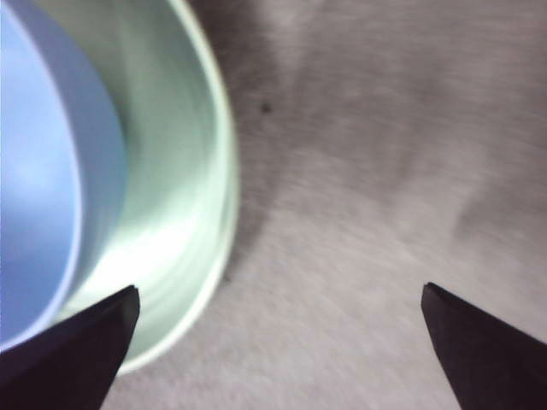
What does the arm have to do, in the gripper's frame, to bring its fingertips to the bowl at pixel x=38, y=189? Report lengths in cm. Left: 11.1 centimeters, up: 1.4 centimeters and forward: 6.3 centimeters
